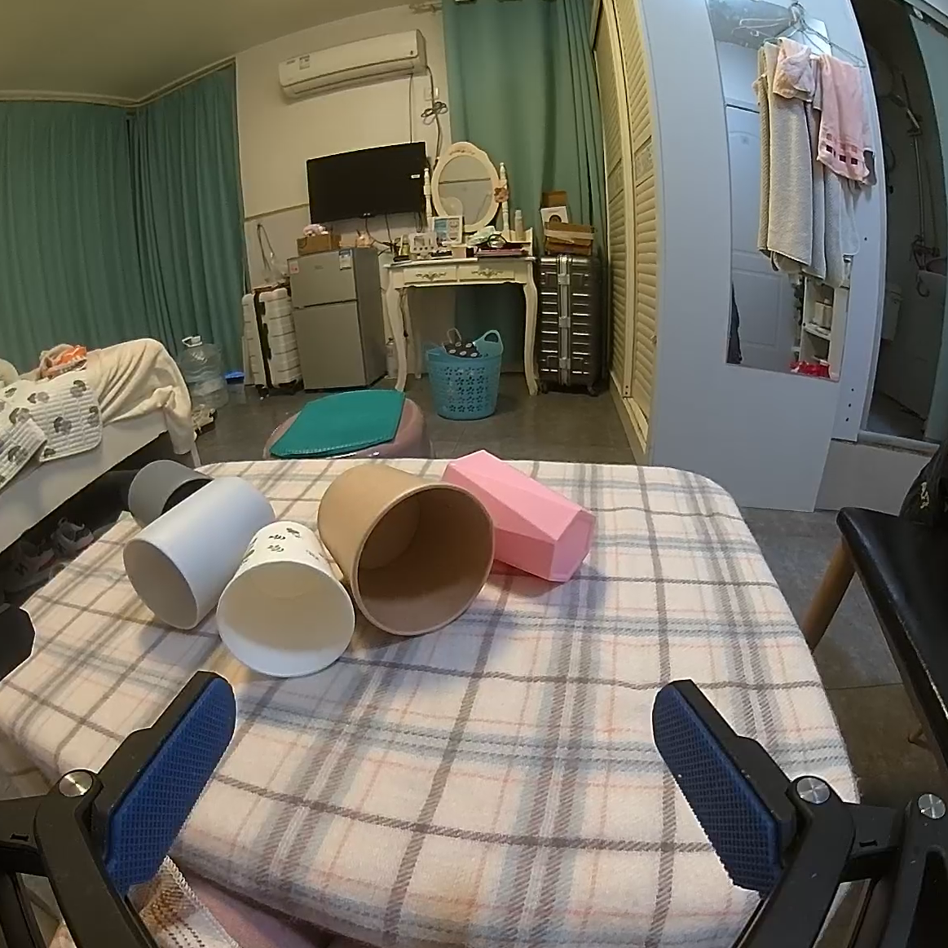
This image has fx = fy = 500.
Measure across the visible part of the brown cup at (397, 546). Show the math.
True span ≈ 8.5 cm
Opposite edges: (344, 575), (480, 503)
Apparent span = √((480 - 344)² + (575 - 503)²) = 154 px
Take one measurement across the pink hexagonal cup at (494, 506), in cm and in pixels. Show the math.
True span ≈ 10.8 cm
Opposite edges: (442, 476), (583, 559)
Apparent span = √((583 - 442)² + (559 - 476)²) = 164 px
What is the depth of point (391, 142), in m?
2.218
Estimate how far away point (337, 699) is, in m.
0.245
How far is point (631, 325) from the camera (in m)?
1.804
